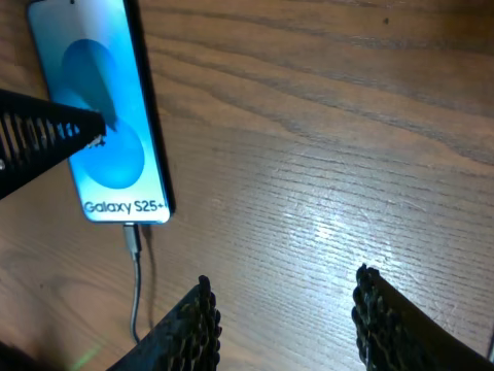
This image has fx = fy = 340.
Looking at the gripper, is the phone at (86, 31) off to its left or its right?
left

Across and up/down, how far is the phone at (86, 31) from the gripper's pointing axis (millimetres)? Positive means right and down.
[-128, -72]

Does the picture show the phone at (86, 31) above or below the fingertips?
above

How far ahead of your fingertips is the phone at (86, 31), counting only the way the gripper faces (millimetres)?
173

